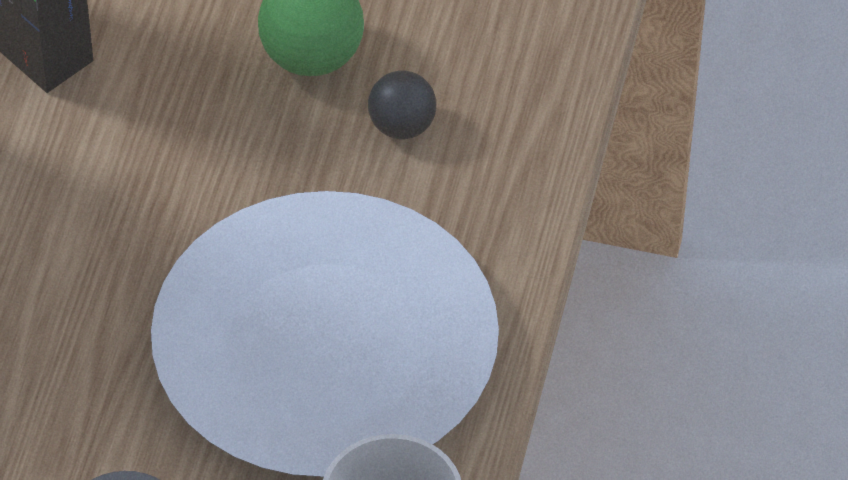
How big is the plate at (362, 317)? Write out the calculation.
Real size ≈ 20.6 cm
Opposite edges: (159, 377), (486, 281)
Apparent size = √((486 − 159)² + (377 − 281)²) = 341 px
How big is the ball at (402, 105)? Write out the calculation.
Real size ≈ 4.1 cm
Opposite edges: (402, 71), (402, 138)
Apparent size = 138 − 71 = 67 px
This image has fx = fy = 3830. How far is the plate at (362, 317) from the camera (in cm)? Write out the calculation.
Depth = focal length × real size / apparent size = 3830 × 20.6 / 341 = 231.4 cm
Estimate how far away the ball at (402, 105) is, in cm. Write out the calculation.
Depth = focal length × real size / apparent size = 3830 × 4.1 / 67 = 234.4 cm
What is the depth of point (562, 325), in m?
3.050
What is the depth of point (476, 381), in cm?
225.8
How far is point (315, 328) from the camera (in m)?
2.297
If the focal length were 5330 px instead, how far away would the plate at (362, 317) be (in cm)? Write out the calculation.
Depth = focal length × real size / apparent size = 5330 × 20.6 / 341 = 322.0 cm
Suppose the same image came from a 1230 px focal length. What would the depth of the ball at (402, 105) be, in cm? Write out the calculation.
Depth = focal length × real size / apparent size = 1230 × 4.1 / 67 = 75.3 cm
